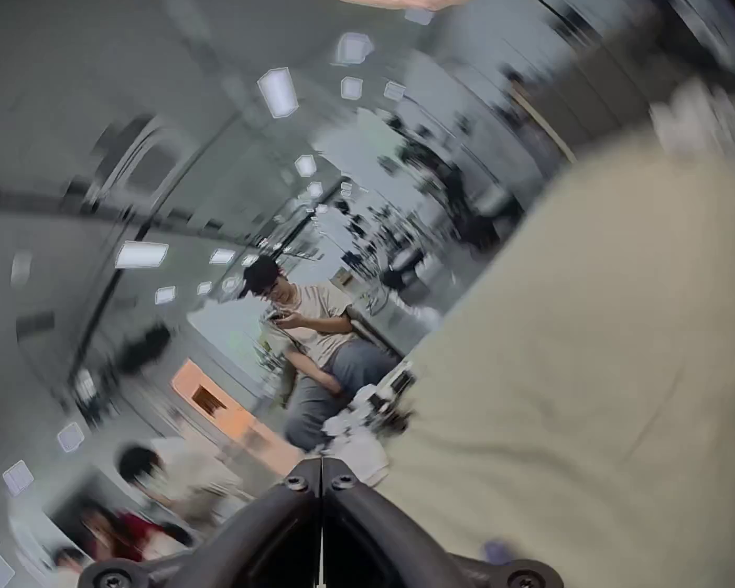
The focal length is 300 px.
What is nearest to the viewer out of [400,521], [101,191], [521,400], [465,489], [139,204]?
[400,521]

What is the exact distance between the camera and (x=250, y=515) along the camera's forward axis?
5.9 cm

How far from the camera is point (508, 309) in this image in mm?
735

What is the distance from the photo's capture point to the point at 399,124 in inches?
104.21

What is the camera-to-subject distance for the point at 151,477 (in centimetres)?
125.9

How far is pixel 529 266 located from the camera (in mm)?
792

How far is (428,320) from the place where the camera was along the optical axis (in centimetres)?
264.7

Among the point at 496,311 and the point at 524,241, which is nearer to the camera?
the point at 496,311

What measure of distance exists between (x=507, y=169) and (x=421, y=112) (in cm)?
118.4

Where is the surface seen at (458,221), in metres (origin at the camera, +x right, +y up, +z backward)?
(0.867, 0.692, -2.720)

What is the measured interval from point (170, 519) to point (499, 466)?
252.6cm

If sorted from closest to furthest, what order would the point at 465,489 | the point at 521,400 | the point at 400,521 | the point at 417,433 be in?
the point at 400,521, the point at 465,489, the point at 521,400, the point at 417,433

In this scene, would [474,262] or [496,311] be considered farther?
[474,262]

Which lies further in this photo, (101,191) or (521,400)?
(101,191)

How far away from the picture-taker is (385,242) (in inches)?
168.90

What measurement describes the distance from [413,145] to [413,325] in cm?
169.5

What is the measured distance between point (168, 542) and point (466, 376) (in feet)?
6.668

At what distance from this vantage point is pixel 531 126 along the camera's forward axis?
2924 millimetres

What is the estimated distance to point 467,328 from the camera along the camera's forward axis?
0.858 m

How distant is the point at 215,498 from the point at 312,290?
1463mm

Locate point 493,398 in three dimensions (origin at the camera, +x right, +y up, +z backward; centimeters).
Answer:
(25.7, -19.7, -54.0)

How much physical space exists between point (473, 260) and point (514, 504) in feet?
8.682

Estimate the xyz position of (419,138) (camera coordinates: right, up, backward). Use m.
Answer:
(0.499, 1.384, -2.437)
